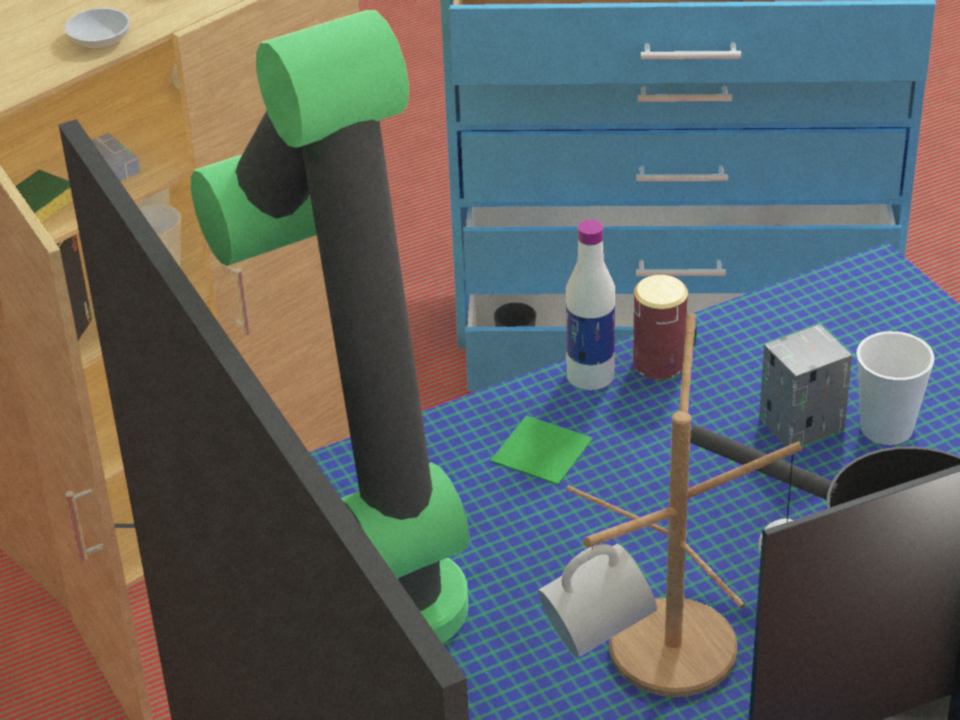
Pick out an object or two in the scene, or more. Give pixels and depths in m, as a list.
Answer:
- can (659, 327): 2.601 m
- cup (892, 384): 2.476 m

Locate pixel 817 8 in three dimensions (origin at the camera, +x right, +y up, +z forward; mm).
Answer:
(520, 542, 3246)

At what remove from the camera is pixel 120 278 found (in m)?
2.13

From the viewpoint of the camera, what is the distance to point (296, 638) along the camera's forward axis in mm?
1935

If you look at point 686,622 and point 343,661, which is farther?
point 686,622

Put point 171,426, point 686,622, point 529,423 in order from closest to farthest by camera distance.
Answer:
point 171,426 < point 686,622 < point 529,423

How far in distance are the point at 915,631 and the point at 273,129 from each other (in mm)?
785

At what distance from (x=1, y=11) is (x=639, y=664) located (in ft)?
4.61

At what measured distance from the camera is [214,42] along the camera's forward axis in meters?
3.00

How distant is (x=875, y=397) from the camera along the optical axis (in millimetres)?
2503

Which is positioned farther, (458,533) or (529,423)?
(529,423)

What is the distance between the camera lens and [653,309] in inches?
101.77

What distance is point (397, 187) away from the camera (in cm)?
429.0

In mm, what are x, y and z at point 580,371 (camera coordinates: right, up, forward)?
(126, -14, 2634)

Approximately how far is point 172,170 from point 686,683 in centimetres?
125.6

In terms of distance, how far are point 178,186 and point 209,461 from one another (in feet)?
5.00

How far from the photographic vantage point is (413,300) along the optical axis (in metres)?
4.00

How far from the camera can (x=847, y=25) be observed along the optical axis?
3263mm
